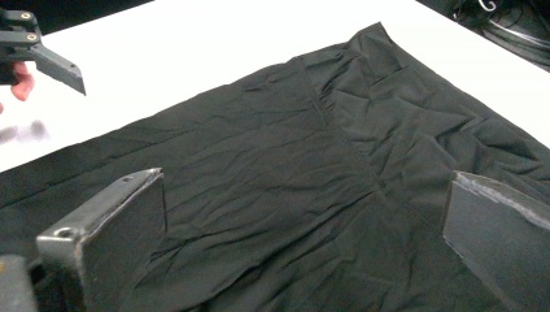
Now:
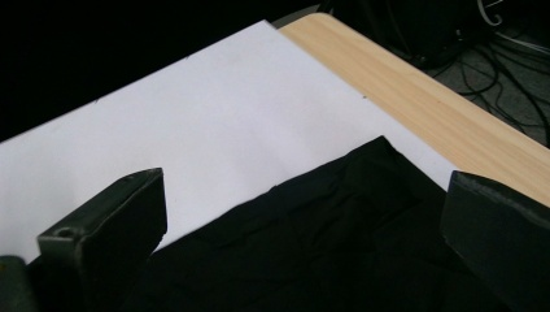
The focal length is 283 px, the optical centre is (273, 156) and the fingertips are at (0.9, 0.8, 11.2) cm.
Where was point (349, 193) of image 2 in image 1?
[352, 57]
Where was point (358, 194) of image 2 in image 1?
[360, 57]
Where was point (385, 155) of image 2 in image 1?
[382, 34]
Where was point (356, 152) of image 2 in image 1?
[359, 33]
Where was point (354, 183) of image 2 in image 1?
[357, 51]
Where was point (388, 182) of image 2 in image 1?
[383, 52]
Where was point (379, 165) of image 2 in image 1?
[376, 40]
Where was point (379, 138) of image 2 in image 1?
[377, 24]
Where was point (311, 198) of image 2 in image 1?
[323, 61]
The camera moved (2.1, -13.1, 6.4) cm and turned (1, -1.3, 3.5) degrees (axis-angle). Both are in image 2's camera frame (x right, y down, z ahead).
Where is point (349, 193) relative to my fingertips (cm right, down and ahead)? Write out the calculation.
In image 1: (352, 57)
Lens distortion: small
With the camera's turn undone = (352, 57) rotated by (-1, 1.3, -3.5) degrees = (352, 57)
Shift in y = 57 - 193 = -136 px
Pixels from centre = 57 - 156 = -99 px
Depth = (focal length · move down - pixels from centre · move ahead) / shift = (283 · (-13.1) - (-99) · 6.4) / (-136) = (-3707.3 - (-633.6)) / (-136) = -3073.7 / (-136) = 22.6 cm
Right of the camera = (x - centre x) · depth / focal length = (349 - 273) · 22.6 / 283 = 6.1 cm
Down from the camera = (y - centre y) · depth / focal length = (193 - 156) · 22.6 / 283 = 3.0 cm
From the fingertips = (right, down, depth) - fingertips = (6.1, 3.0, 22.6) - (0.9, 0.8, 11.2) = (5.2, 2.2, 11.4) cm
Would the fingertips close on that exact spot? no
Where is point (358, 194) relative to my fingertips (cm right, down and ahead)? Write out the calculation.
In image 1: (360, 57)
Lens distortion: small
With the camera's turn undone = (360, 57) rotated by (-1, 1.3, -3.5) degrees = (360, 57)
Shift in y = 57 - 194 = -137 px
Pixels from centre = 57 - 156 = -99 px
Depth = (focal length · move down - pixels from centre · move ahead) / shift = (283 · (-13.1) - (-99) · 6.4) / (-137) = (-3707.3 - (-633.6)) / (-137) = -3073.7 / (-137) = 22.4 cm
Right of the camera = (x - centre x) · depth / focal length = (358 - 273) · 22.4 / 283 = 6.7 cm
Down from the camera = (y - centre y) · depth / focal length = (194 - 156) · 22.4 / 283 = 3.0 cm
From the fingertips = (right, down, depth) - fingertips = (6.7, 3.0, 22.4) - (0.9, 0.8, 11.2) = (5.8, 2.2, 11.2) cm
Would the fingertips close on that exact spot? no
